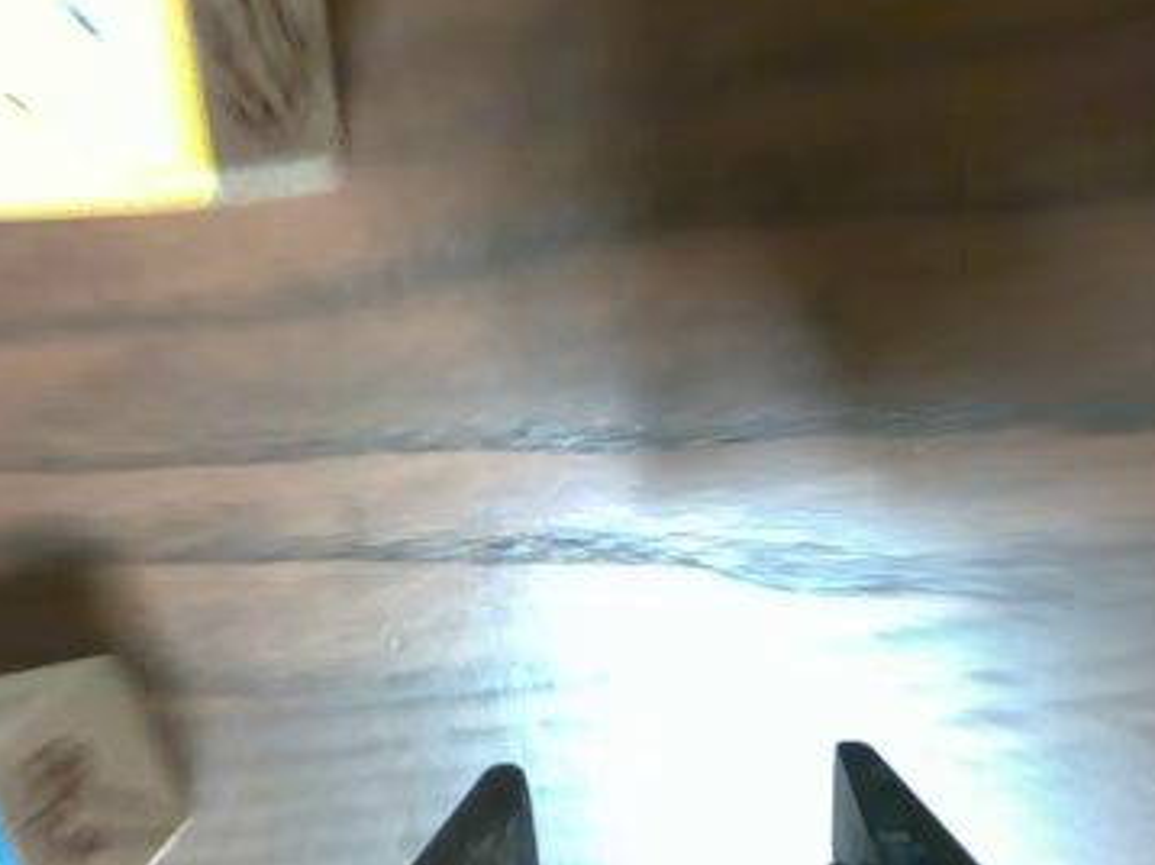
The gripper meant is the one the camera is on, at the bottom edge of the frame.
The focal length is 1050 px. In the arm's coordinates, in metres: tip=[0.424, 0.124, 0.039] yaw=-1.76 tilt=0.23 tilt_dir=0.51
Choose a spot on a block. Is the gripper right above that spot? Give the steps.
Block: at (85, 20)
Where the gripper would land: (708, 632)
Offset right in the image ≈ -0.057 m
Offset up in the image ≈ 0.074 m
Image right, in the arm's axes = (cos(yaw), sin(yaw)) = (cos(-1.76), sin(-1.76)) = (-0.188, -0.982)
Image up, in the arm's axes = (-sin(yaw), cos(yaw)) = (0.982, -0.188)
Move = offset right × image right + offset up × image up = -0.057 × (-0.188, -0.982) + 0.074 × (0.982, -0.188) = (0.083, 0.042) m
New position = tip + move = (0.424, 0.124) + (0.083, 0.042) = (0.507, 0.166) m
Distance to move = √(0.083² + 0.042²) = 0.093 m
Lined up (within 0.02 m)? 0.093 ≥ 0.02, so no
